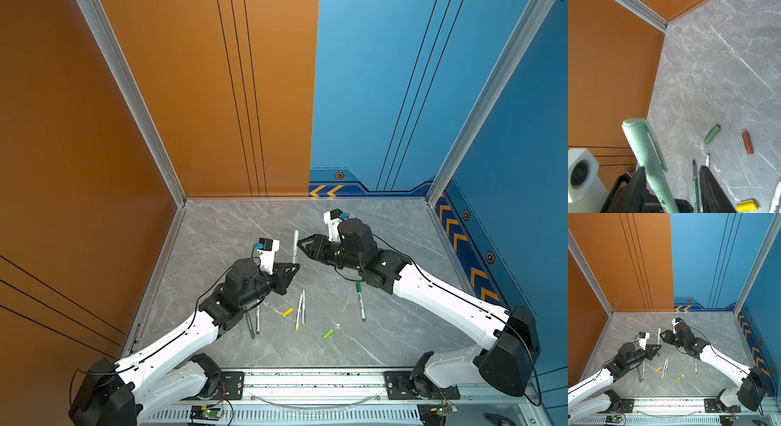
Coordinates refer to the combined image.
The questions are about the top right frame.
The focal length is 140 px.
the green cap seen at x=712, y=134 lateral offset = Right: 0.11 m
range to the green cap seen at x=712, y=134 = 0.36 m
